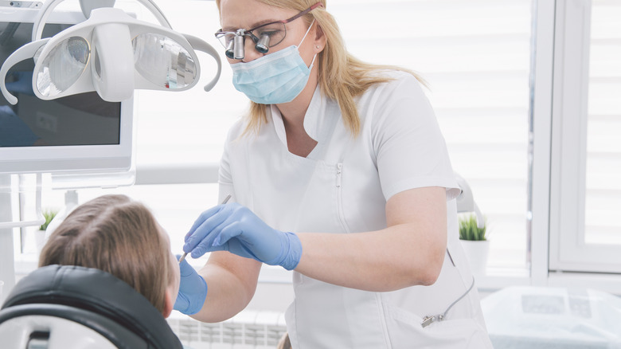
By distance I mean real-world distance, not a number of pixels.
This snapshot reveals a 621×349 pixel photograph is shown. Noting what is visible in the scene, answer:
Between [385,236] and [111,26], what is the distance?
0.62m

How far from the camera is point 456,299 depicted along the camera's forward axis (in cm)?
132

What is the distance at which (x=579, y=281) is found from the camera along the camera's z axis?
241cm

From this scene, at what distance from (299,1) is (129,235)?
666 millimetres

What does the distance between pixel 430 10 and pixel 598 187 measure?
1057 mm

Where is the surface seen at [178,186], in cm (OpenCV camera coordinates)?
(-62, 5, 262)

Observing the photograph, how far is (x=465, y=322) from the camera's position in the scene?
4.27ft

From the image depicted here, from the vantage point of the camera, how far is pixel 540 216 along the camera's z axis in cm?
244

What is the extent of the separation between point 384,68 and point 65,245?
0.83 meters

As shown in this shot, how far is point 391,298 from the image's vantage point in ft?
4.16

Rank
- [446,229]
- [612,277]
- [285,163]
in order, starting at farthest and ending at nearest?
[612,277] → [285,163] → [446,229]

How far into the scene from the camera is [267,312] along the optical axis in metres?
2.43

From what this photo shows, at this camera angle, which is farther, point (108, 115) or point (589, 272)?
point (589, 272)

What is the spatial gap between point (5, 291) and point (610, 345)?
69.0 inches

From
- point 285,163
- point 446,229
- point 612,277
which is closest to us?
point 446,229

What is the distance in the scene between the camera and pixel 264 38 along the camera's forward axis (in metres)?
1.24

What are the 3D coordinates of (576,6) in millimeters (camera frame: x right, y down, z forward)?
(1115, -704, 2355)

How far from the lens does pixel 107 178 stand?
4.30 ft

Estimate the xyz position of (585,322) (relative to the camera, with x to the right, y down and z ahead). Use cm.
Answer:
(94, 50, 191)

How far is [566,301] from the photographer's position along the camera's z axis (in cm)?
204

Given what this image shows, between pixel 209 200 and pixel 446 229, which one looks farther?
pixel 209 200

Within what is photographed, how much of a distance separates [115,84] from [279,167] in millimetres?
591

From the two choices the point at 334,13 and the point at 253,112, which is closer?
the point at 253,112
